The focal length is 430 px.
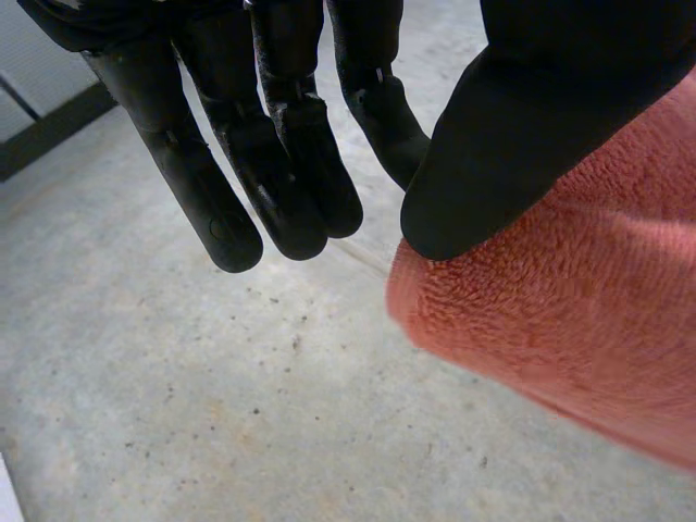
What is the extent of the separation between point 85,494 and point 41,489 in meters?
0.074

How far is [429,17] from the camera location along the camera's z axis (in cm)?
106.8

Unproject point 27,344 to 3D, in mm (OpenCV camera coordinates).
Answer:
(-566, 140, 745)

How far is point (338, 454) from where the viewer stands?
0.505 m

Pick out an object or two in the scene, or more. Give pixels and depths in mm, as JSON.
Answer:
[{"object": "floor", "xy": [216, 412], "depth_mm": 577}]

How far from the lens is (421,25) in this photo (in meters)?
1.053

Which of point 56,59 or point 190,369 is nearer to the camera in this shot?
point 190,369

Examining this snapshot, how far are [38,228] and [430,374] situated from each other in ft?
3.022

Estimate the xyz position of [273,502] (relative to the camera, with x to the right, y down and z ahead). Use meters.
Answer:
(-0.088, 0.276, 0.491)

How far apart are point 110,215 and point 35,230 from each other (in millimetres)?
197

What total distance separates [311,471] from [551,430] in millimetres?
276

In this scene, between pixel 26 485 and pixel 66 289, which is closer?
pixel 26 485

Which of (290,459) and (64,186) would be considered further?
(64,186)

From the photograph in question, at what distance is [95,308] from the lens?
753 millimetres

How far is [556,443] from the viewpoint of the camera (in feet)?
1.494

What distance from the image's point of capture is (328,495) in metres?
0.482

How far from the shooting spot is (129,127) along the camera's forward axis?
1113 mm

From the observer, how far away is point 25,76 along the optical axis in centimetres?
105.0
